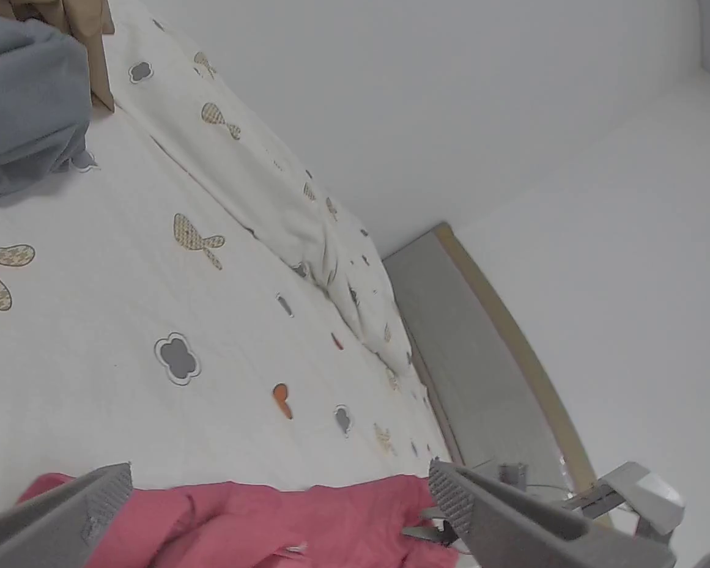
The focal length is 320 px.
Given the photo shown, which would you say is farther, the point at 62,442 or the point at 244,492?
the point at 244,492

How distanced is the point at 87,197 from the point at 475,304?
1.296 meters

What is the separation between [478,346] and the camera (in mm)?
1191

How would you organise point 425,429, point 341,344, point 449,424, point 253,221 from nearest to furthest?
point 253,221 → point 341,344 → point 425,429 → point 449,424

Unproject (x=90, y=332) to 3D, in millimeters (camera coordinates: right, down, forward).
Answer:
(-177, 31, 164)

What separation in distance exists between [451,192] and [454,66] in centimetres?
54.9

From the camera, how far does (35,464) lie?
0.297ft

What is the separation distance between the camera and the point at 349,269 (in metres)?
0.689

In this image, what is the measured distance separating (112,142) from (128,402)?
31.6 cm

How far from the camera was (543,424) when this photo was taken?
0.946 meters

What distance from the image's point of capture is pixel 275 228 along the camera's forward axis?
0.551 m

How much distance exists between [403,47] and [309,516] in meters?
1.146

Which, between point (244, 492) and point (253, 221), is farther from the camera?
point (253, 221)

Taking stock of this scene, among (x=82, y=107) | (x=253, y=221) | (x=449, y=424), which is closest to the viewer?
(x=82, y=107)

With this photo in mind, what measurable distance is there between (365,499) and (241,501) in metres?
0.192

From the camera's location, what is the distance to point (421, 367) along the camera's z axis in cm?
125.6

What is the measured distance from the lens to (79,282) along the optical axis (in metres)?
0.174

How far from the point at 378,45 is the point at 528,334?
1162 mm

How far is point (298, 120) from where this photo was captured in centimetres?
92.2

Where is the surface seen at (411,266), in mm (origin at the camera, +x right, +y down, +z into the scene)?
(264, -81, 1514)

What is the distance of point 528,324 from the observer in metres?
1.276

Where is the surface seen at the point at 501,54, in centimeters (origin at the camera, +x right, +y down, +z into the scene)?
(56.5, -81.6, 99.6)

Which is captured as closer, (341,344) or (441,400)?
(341,344)
